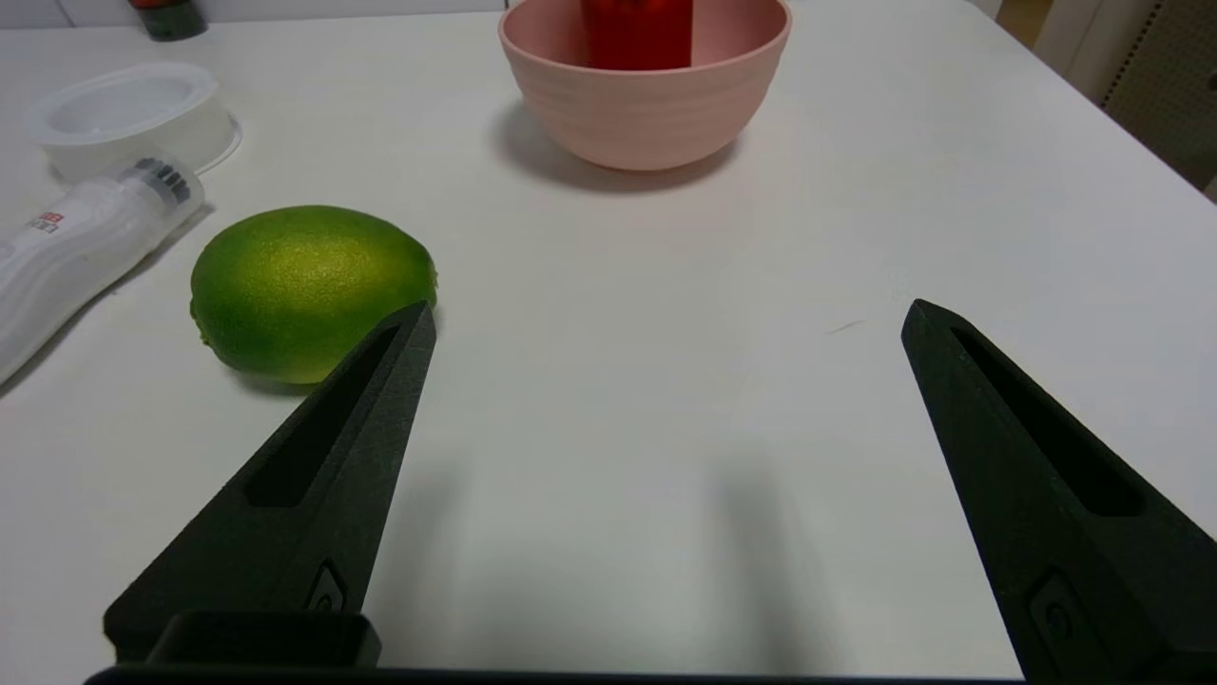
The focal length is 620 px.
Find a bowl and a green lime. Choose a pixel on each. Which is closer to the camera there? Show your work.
Bowl: at (635, 120), depth ≈ 28.6 cm
Green lime: at (310, 269), depth ≈ 21.1 cm
Comparison: 21.1 < 28.6
Answer: green lime
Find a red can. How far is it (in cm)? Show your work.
Location: (640, 29)
Opposite edges: (588, 35), (692, 35)
Size in the image = 692 - 588 = 104 px
Physical size ≈ 5.5 cm
Distance = focal length * physical size / size in the image = 620 * 5.5 / 104 = 32.8 cm
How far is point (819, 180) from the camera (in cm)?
34.1
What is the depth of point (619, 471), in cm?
21.5
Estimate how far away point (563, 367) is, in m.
0.250
